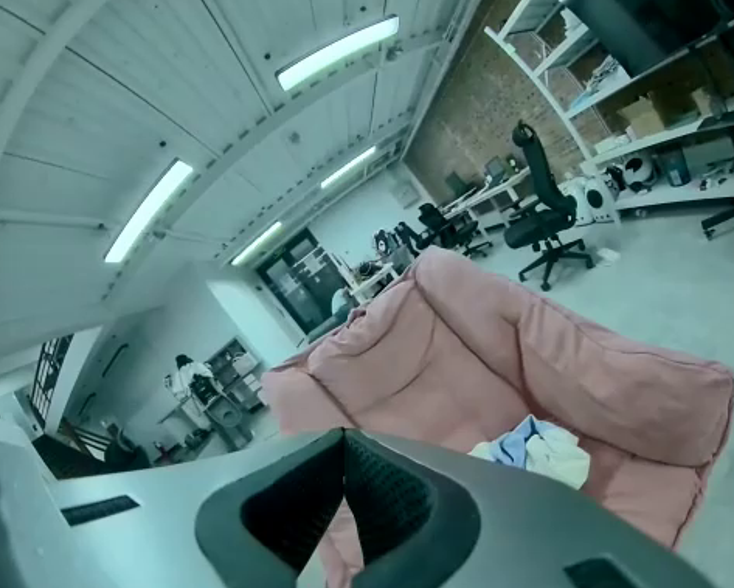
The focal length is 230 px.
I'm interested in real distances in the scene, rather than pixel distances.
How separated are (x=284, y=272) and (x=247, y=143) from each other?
2935 millimetres

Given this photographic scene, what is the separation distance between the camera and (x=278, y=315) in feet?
15.498

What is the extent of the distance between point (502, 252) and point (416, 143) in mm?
3310

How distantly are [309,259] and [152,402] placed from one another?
4.398 meters

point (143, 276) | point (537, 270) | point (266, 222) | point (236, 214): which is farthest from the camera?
point (266, 222)

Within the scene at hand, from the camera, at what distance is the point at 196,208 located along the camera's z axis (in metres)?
2.552

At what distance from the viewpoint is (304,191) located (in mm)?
4148

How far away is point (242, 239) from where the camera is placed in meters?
4.075

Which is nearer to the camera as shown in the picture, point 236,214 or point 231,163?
point 231,163

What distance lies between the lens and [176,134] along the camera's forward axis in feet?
4.806

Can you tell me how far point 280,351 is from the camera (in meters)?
4.164

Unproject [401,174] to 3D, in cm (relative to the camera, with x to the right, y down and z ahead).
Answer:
(79.4, -272.1, 510.6)

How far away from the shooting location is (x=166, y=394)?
3.302 meters

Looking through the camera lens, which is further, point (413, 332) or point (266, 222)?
point (266, 222)

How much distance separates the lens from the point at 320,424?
45.7 cm

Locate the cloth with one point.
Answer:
[543, 449]

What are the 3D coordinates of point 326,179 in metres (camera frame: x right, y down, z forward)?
(-0.704, -2.098, 4.047)

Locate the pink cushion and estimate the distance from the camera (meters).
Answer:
(534,351), 0.411 meters

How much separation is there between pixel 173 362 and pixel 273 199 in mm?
3534
